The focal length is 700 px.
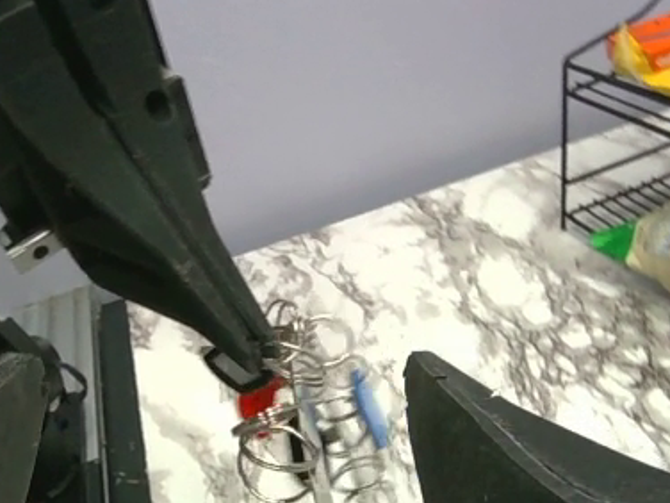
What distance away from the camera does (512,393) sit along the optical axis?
54.6 centimetres

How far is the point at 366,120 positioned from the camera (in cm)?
80.2

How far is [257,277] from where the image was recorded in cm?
74.4

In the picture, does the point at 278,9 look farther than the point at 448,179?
No

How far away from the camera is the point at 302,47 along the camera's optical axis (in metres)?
0.739

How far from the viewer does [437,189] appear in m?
0.831

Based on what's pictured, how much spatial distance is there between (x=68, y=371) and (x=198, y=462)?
0.152 m

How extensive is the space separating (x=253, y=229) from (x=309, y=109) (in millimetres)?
151

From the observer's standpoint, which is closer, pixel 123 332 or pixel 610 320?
pixel 610 320

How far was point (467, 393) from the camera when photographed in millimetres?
118

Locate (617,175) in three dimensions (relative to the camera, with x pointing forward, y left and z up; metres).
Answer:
(0.781, -0.295, 0.079)

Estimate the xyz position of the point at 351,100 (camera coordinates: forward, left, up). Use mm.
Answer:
(785, -17, 165)

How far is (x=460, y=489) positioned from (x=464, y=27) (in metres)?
0.740

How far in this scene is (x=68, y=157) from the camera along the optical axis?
18.6cm

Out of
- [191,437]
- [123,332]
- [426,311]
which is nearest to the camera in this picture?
[191,437]

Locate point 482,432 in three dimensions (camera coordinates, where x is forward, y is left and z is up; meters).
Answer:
(0.102, -0.021, -0.026)

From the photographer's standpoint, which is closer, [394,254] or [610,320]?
[610,320]

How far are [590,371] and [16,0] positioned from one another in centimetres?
49.2

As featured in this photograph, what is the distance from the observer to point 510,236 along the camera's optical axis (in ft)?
2.372

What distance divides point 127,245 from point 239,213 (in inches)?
23.43

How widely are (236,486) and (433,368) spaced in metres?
0.421

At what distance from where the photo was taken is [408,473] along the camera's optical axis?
49.9cm

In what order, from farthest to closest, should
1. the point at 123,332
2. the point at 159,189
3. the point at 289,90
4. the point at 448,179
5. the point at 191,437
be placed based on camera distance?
1. the point at 448,179
2. the point at 289,90
3. the point at 123,332
4. the point at 191,437
5. the point at 159,189
